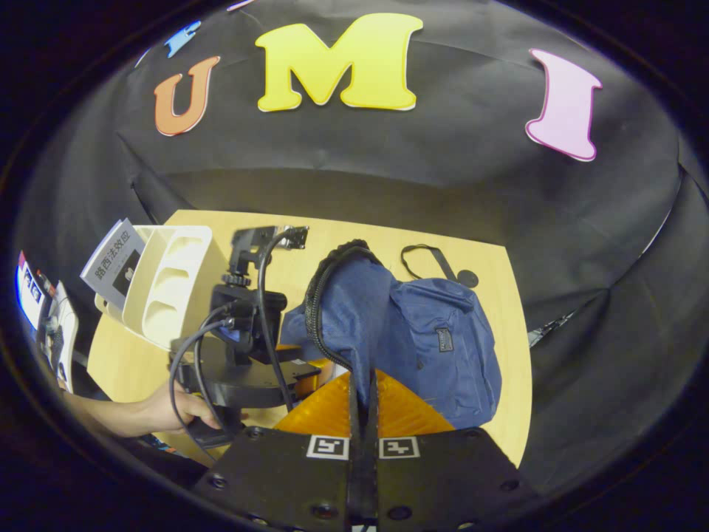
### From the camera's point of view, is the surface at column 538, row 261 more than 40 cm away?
yes

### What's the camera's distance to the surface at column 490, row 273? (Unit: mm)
511 mm

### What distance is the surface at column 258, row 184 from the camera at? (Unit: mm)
567 mm

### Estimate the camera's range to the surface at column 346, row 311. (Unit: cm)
15.5 cm

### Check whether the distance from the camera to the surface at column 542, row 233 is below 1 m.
yes

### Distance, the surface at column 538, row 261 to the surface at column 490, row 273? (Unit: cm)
18.5 cm

